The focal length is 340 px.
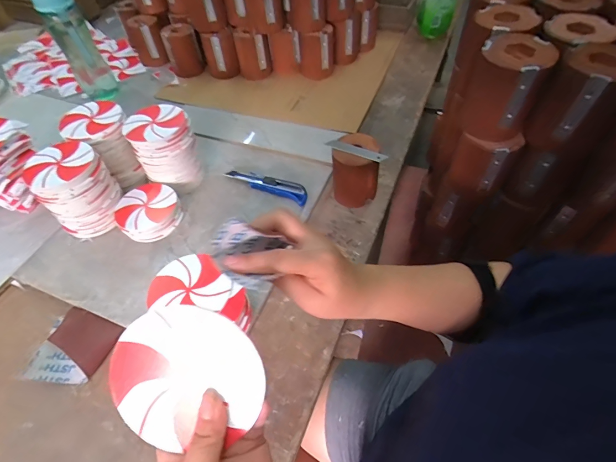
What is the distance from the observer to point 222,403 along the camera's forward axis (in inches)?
8.75

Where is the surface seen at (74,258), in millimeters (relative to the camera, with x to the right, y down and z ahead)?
(-377, 44, 556)

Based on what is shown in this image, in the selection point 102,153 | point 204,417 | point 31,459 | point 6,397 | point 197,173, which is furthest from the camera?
point 197,173

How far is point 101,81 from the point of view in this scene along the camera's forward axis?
0.790m

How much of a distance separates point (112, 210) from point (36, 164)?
4.59 inches

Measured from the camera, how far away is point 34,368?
45.3cm

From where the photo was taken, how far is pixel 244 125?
2.422 ft

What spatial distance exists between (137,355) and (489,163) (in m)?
0.465

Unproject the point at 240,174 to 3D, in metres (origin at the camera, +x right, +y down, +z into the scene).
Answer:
(-0.124, -0.105, 0.635)

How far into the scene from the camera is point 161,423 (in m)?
0.230

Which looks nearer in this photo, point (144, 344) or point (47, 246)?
point (144, 344)

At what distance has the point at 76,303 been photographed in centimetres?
51.3

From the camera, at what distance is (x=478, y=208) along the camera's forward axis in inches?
20.85

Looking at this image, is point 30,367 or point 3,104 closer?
point 30,367

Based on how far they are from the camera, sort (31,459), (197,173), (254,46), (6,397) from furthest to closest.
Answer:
(254,46) > (197,173) > (6,397) > (31,459)

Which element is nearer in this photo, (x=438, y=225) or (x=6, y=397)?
(x=6, y=397)

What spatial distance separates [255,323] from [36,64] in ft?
3.221

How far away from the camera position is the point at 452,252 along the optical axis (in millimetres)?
628

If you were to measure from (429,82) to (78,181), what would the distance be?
2.478ft

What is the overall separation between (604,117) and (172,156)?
584mm

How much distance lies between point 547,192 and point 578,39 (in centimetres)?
18.9

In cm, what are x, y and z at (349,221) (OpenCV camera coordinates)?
(7.0, -1.7, 58.8)

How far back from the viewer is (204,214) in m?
0.598
